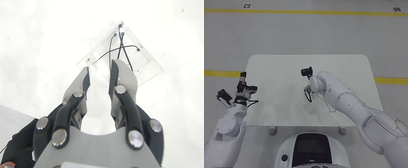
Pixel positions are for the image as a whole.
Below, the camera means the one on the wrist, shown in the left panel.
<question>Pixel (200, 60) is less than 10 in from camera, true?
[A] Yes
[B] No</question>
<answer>A</answer>
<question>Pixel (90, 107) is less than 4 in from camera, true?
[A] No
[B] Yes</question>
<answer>A</answer>
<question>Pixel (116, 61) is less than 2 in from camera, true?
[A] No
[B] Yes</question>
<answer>A</answer>
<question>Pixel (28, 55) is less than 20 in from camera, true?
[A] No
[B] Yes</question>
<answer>B</answer>
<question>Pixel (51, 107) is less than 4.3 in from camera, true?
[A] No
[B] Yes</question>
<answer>A</answer>
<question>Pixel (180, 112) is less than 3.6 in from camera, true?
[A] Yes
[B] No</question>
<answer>B</answer>
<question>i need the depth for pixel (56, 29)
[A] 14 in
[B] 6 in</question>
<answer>B</answer>
